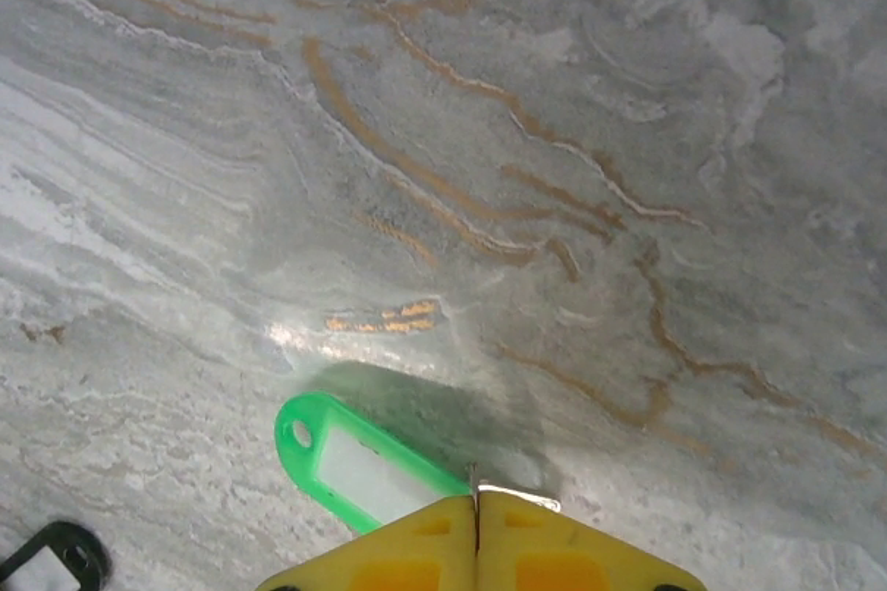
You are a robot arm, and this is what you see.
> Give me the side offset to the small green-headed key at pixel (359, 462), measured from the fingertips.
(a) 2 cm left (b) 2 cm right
a
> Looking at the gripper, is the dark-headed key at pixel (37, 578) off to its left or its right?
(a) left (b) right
a
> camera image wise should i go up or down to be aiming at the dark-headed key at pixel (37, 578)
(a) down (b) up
a
